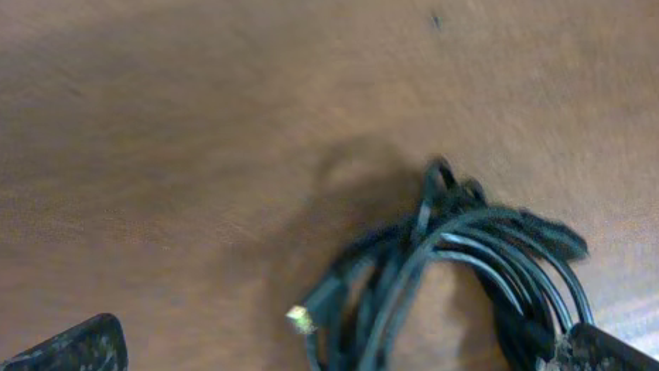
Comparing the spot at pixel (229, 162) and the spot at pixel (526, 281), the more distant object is the spot at pixel (229, 162).
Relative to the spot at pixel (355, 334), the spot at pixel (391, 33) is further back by 7.3 centimeters.
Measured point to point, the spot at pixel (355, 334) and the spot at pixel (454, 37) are 18.2 centimeters apart.
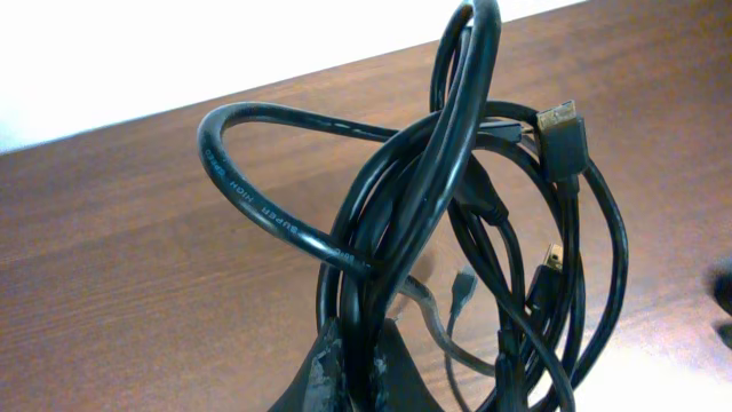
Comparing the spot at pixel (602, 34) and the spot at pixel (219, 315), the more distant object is the spot at pixel (602, 34).
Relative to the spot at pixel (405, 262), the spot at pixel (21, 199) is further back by 37.4 centimeters.
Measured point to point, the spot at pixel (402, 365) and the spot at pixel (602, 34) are 61.9 centimeters apart.
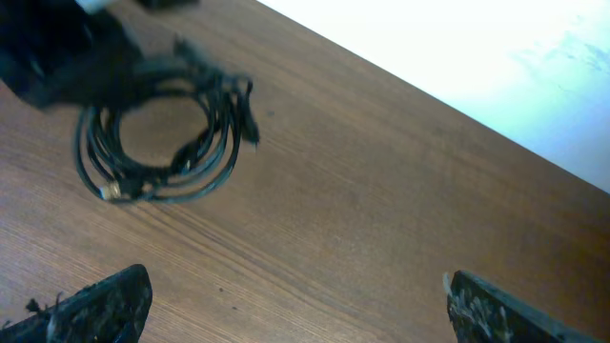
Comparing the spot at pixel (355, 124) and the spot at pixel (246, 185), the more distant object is the spot at pixel (355, 124).
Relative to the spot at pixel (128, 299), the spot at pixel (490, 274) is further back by 37.9 centimeters.
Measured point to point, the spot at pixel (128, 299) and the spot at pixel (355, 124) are 45.3 centimeters apart.
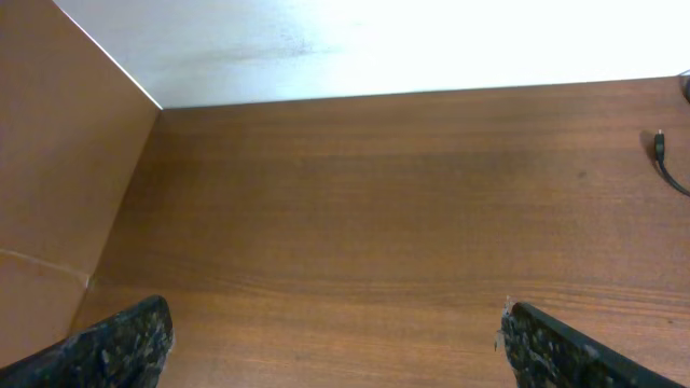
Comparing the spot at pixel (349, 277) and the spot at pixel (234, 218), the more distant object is the spot at pixel (234, 218).
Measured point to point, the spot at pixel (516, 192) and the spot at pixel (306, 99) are 46.5 centimeters apart.
